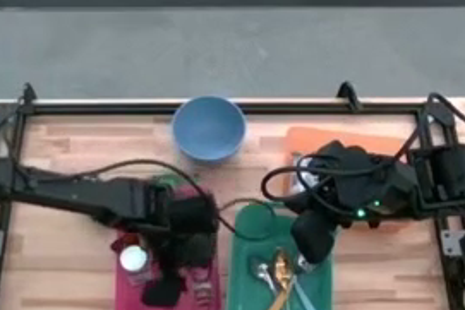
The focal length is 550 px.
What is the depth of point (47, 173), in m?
0.72
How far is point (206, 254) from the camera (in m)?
0.88
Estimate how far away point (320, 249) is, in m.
0.68
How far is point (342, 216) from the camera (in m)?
0.71
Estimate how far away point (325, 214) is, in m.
0.72
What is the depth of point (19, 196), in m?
0.70
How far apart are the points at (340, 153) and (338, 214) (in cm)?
8.0
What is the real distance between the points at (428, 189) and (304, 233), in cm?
15.1
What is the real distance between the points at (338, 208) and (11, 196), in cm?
41.6
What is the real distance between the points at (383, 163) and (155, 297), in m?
0.44
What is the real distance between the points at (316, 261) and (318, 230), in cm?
4.0
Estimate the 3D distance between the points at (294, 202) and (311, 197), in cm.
4.7
